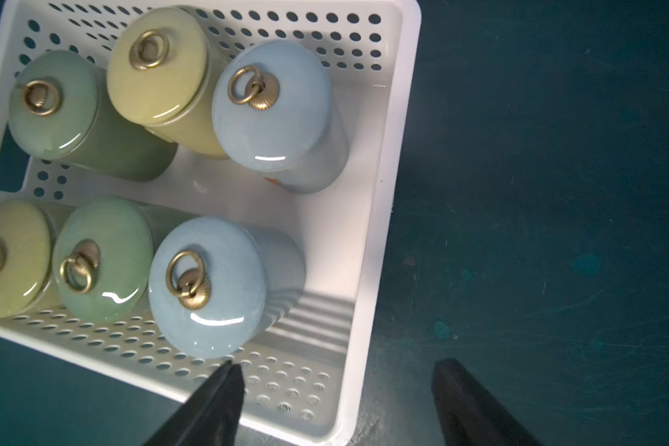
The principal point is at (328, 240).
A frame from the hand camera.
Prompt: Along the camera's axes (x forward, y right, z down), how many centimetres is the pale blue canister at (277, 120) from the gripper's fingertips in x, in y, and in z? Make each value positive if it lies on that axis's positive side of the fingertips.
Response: (6.5, -3.2, -11.1)

